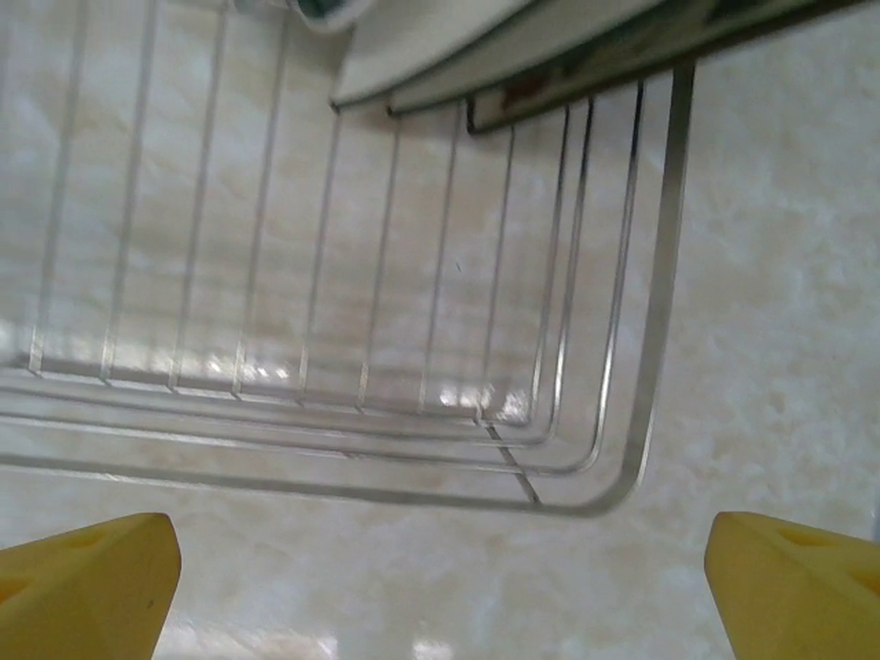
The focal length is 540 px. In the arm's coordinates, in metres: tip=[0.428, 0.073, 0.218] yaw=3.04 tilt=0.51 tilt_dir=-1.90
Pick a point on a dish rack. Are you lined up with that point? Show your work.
Dish rack: pixel (267, 292)
Going straight down, the gripper lands at: (392, 416)
Offset right in the picture ≈ -0.066 m
Offset up in the picture ≈ 0.067 m
Picture right, in the arm's axes = (cos(yaw), sin(yaw)) = (cos(3.04), sin(3.04)) = (-0.995, 0.101)
Picture up, in the arm's axes = (-sin(yaw), cos(yaw)) = (-0.101, -0.995)
Move = offset right * picture right + offset up * picture up = -0.066 * (-0.995, 0.101) + 0.067 * (-0.101, -0.995) = (0.059, -0.073) m
Goal = tip + move = (0.428, 0.073) + (0.059, -0.073) = (0.487, 0.000) m
Length of the move = sqrt(0.059^2 + (-0.073)^2) = 0.094 m
Lined up (within 0.02 m)? 0.094 >= 0.02, so no
